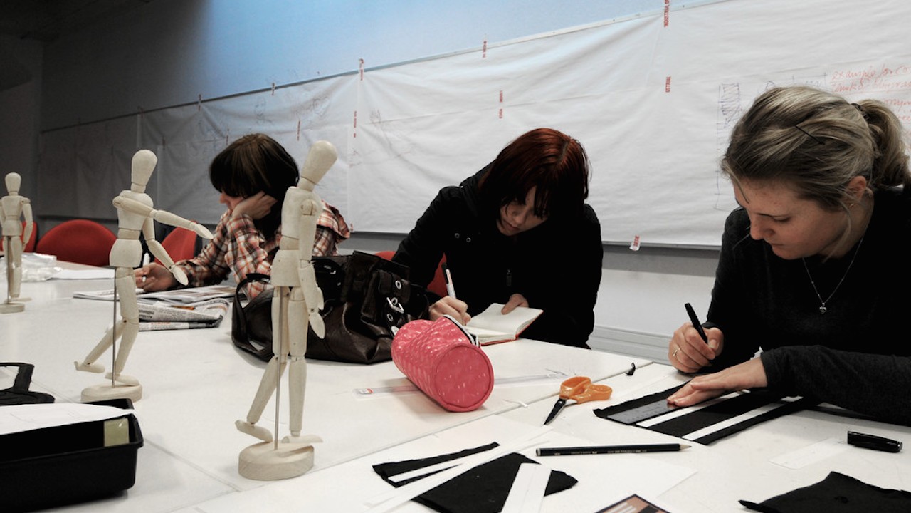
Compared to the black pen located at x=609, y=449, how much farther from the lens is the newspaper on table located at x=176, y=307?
0.641 metres
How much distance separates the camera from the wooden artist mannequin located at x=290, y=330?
0.719 metres
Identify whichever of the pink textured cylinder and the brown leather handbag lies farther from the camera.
the brown leather handbag
